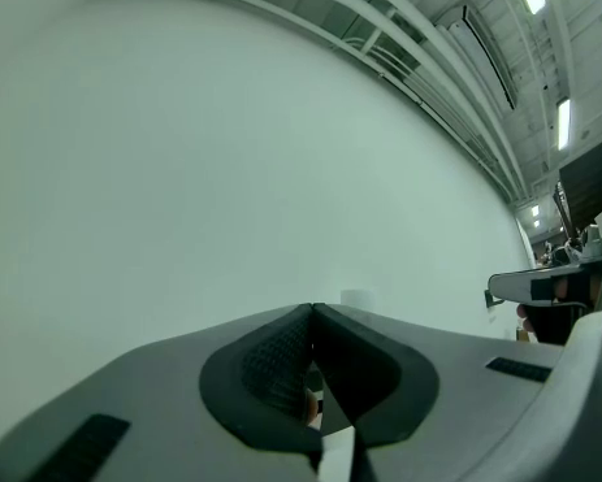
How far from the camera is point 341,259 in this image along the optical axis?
1.437ft

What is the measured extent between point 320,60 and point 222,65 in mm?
631

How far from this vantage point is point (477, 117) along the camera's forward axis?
4.113 feet

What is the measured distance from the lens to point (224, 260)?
0.324 metres

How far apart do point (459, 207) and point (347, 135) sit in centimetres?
88.2

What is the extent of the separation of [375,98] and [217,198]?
1092 millimetres

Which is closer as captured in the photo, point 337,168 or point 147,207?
point 147,207

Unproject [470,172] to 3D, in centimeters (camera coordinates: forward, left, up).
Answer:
(147.8, -167.6, 62.8)

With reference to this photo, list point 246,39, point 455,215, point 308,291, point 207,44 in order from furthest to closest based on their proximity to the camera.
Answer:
point 455,215 → point 246,39 → point 207,44 → point 308,291

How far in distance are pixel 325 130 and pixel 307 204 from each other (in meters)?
0.306

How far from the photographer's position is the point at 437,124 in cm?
144.8

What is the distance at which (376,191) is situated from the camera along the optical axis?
58.2 cm

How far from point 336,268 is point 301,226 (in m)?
0.118

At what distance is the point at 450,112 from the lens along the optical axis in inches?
53.39

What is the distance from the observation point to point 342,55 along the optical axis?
0.961 metres

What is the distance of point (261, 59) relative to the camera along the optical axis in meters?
0.550

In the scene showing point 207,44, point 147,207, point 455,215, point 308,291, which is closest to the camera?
point 147,207

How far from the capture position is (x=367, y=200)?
54.5 cm

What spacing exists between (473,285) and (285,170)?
102.6 centimetres

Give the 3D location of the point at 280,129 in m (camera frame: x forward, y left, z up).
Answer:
(0.472, 0.059, 0.299)

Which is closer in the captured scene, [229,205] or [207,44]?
[229,205]

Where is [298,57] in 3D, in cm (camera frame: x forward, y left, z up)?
(67.8, 2.2, 84.7)

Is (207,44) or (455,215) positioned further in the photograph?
(455,215)
